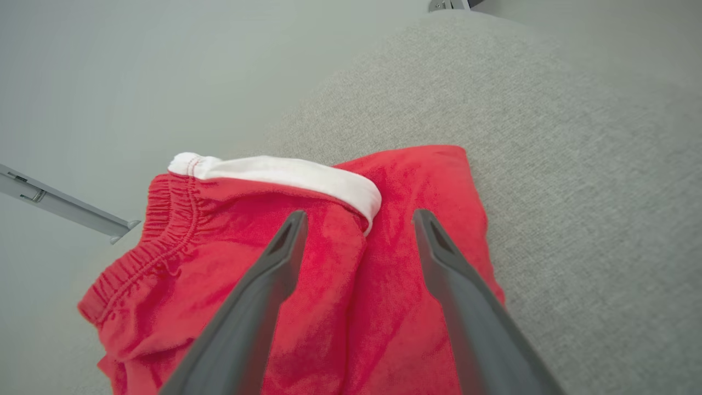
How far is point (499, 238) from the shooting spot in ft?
0.42

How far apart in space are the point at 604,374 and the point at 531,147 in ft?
0.35

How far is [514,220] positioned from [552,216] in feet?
0.05

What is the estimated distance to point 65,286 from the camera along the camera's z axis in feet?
1.00

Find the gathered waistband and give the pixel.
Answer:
(159,230)

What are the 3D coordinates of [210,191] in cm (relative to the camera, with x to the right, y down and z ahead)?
(-9.1, -0.2, 17.4)

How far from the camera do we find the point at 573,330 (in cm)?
10.1

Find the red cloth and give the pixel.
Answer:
[340,286]

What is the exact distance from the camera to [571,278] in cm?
10.9

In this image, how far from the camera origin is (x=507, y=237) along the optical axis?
128mm

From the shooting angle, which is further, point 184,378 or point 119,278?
point 119,278

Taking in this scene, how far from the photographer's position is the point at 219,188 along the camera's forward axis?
172 millimetres

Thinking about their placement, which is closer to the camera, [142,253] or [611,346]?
[611,346]

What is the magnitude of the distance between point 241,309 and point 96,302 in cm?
15.9

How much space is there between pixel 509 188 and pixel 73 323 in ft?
1.27

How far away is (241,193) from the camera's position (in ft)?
0.55

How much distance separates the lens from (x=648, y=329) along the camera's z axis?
9.1 cm

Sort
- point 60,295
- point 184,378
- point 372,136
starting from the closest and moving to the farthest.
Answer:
point 184,378, point 372,136, point 60,295

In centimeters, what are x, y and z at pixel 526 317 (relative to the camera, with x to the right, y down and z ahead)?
(7.2, 5.0, 10.9)
